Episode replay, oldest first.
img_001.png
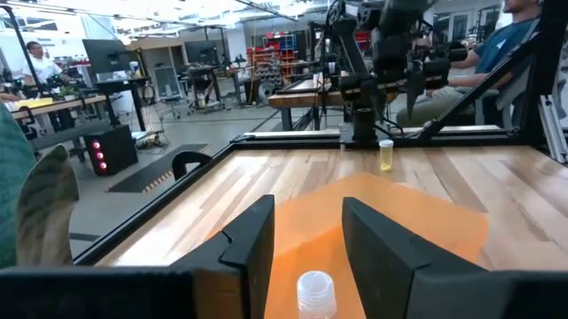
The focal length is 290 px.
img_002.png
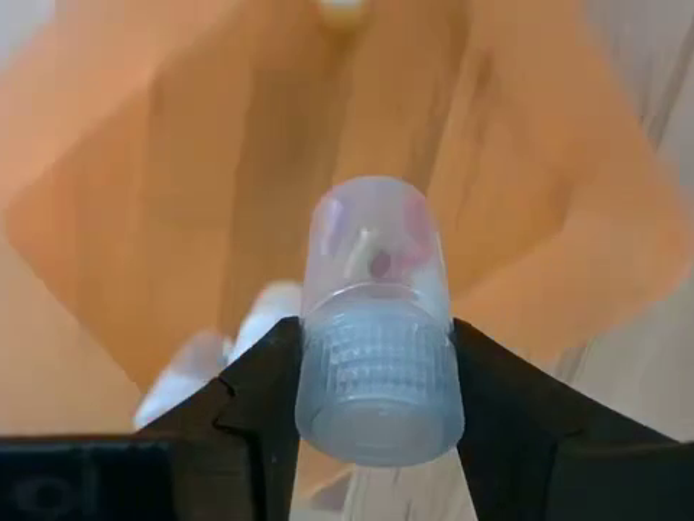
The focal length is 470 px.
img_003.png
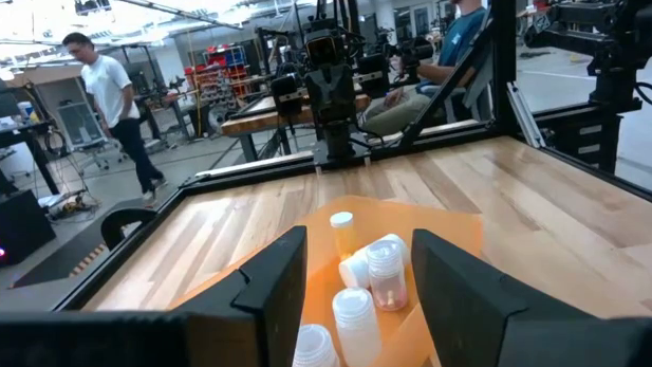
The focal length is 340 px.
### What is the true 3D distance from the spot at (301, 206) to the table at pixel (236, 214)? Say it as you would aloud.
thirteen centimetres

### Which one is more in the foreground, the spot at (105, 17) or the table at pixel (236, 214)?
the table at pixel (236, 214)

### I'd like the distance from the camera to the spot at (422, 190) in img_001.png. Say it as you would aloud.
fifty-two centimetres

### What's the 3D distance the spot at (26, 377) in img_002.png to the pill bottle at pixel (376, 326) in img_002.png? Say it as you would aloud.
twenty-five centimetres

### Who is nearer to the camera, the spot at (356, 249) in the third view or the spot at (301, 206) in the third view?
the spot at (356, 249) in the third view

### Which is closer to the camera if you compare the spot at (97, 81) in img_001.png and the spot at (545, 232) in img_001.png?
the spot at (545, 232) in img_001.png

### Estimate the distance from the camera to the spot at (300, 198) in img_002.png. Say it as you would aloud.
twenty-three centimetres

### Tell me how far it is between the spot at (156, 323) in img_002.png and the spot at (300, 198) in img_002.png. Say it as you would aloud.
ten centimetres

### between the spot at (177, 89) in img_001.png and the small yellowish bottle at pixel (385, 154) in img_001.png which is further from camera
the spot at (177, 89) in img_001.png

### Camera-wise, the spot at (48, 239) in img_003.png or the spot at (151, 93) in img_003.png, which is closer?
the spot at (48, 239) in img_003.png

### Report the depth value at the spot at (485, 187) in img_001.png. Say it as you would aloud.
fifty centimetres

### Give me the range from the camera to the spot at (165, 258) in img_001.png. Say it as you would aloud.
forty-one centimetres

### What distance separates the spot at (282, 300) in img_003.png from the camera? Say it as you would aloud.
seven centimetres

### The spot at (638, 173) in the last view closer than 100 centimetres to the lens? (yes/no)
no

